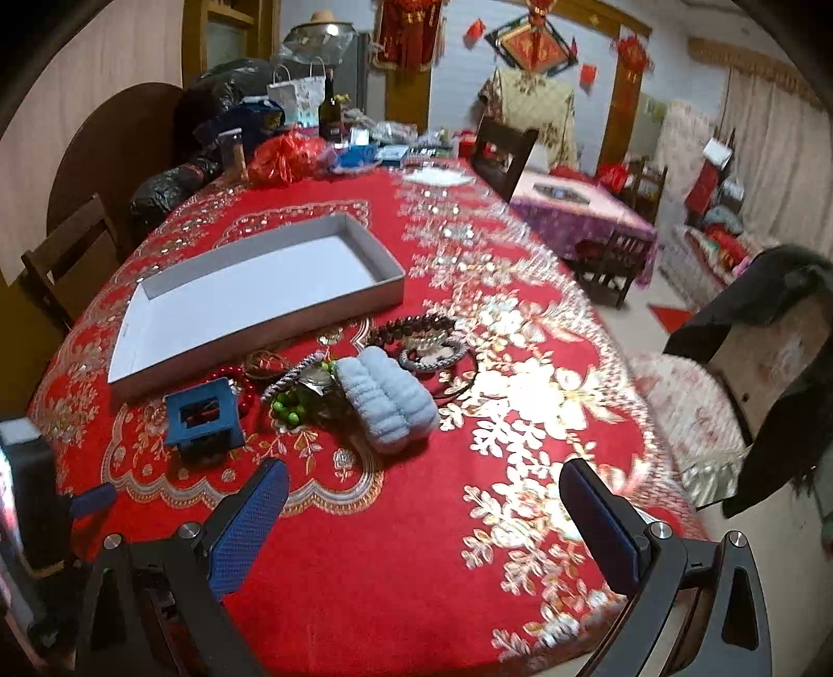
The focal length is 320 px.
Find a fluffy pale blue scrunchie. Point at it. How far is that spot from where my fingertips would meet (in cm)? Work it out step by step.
Where the fingertips would meet: at (421, 459), depth ≈ 12.9 cm
Fluffy pale blue scrunchie: at (385, 401), depth ≈ 21.6 cm
Ahead = object depth − fingertip depth = 21.6 − 12.9 = 8.7 cm
Right of the fingertips ≈ -2.4 cm
Down from the fingertips ≈ -1.5 cm
Total distance = √(ahead² + right² + down²) = √(8.7² + (-2.4)² + (-1.5)²) = 9.1 cm
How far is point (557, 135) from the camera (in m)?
2.182
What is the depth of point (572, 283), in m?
0.404
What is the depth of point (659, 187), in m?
2.138
